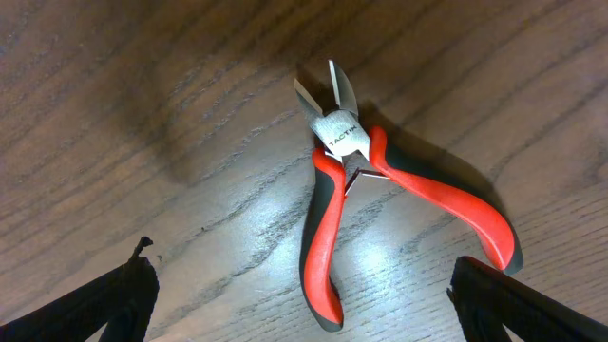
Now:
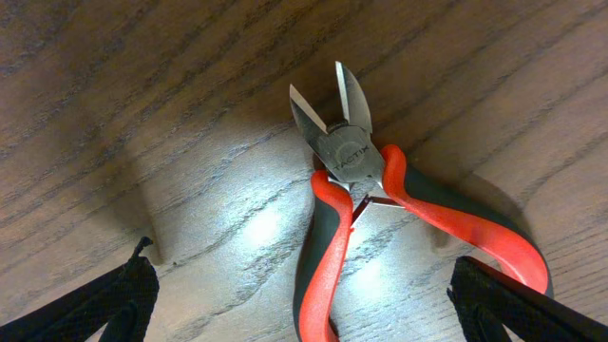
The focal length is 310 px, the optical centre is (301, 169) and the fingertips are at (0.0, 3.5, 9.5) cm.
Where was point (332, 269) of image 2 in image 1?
[330, 232]
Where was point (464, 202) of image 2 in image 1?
[441, 175]
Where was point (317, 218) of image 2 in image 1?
[317, 187]
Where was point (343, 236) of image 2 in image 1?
[338, 201]
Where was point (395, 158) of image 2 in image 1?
[378, 135]
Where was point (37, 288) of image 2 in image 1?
[93, 248]
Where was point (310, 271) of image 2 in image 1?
[311, 235]
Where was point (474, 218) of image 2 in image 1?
[450, 188]
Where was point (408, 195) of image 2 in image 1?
[389, 165]
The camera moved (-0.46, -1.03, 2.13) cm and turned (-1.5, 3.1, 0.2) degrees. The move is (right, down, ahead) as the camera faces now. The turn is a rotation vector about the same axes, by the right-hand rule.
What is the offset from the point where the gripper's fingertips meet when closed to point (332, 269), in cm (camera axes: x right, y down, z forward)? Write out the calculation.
In image 1: (330, 232)
Lens distortion: small
Without the rotation = (330, 232) rotated by (1.5, -3.1, -0.2) degrees = (313, 223)
Shift in y = 223 - 269 = -46 px
Pixels from centre = 223 - 169 = 54 px
Depth = (focal length · move down - pixels from centre · move ahead) / shift = (310 · (-1.03) - 54 · 2.13) / (-46) = (-319.3 - 115.02) / (-46) = -434.32 / (-46) = 9.4 cm
Right of the camera = (x - centre x) · depth / focal length = (332 - 301) · 9.4 / 310 = 0.9 cm
Down from the camera = (y - centre y) · depth / focal length = (269 - 169) · 9.4 / 310 = 3.0 cm
From the fingertips = (right, down, depth) - fingertips = (0.9, 3.0, 9.4) - (0.0, 3.5, 9.5) = (0.9, -0.5, -0.1) cm
Would closing now pinch that exact spot? yes
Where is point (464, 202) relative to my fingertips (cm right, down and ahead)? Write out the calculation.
In image 1: (441, 175)
Lens distortion: small
Without the rotation = (441, 175) rotated by (1.5, -3.1, -0.2) degrees = (421, 166)
Shift in x = 421 - 464 = -43 px
Pixels from centre = 421 - 301 = 120 px
Depth = (focal length · move right - pixels from centre · move ahead) / shift = (310 · (-0.46) - 120 · 2.13) / (-43) = (-142.6 - 255.6) / (-43) = -398.2 / (-43) = 9.3 cm
Right of the camera = (x - centre x) · depth / focal length = (464 - 301) · 9.3 / 310 = 4.9 cm
Down from the camera = (y - centre y) · depth / focal length = (202 - 169) · 9.3 / 310 = 1.0 cm
From the fingertips = (right, down, depth) - fingertips = (4.9, 1.0, 9.3) - (0.0, 3.5, 9.5) = (4.9, -2.5, -0.2) cm
Would closing now pinch that exact spot? no
